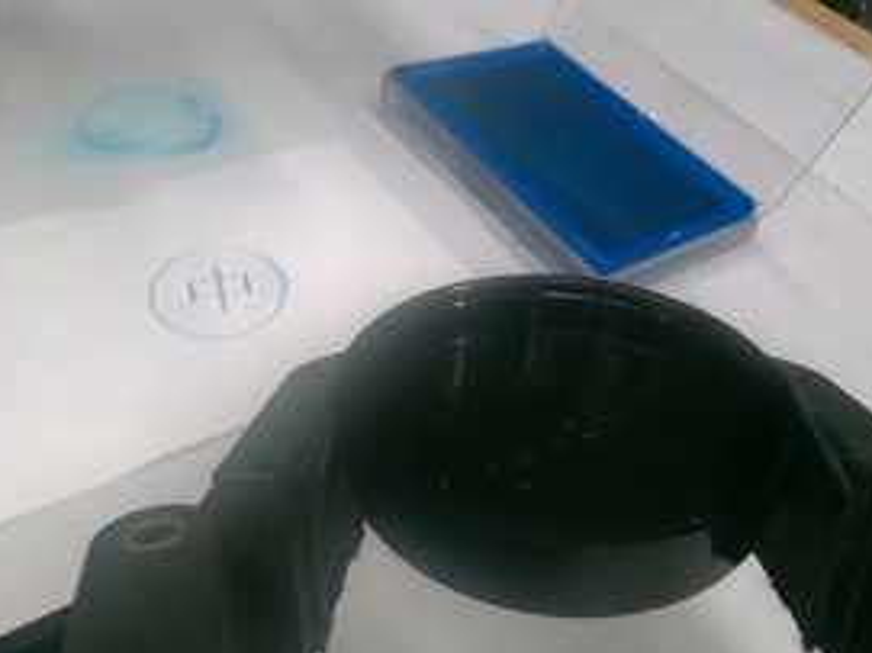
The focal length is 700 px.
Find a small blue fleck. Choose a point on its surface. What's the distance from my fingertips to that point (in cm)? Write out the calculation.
Where the fingertips would meet: at (546, 426), depth ~ 11.2 cm
Small blue fleck: at (143, 120), depth ~ 25.9 cm
Ahead = object depth - fingertip depth = 25.9 - 11.2 = 14.7 cm
Right of the fingertips ~ -13.8 cm
Down from the fingertips ~ -10.5 cm
Straight-line distance = sqrt(ahead**2 + right**2 + down**2) = sqrt(14.7**2 + (-13.8)**2 + (-10.5)**2) = 22.7 cm
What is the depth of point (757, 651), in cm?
17.0
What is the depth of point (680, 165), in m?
0.28
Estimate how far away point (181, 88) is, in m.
0.28
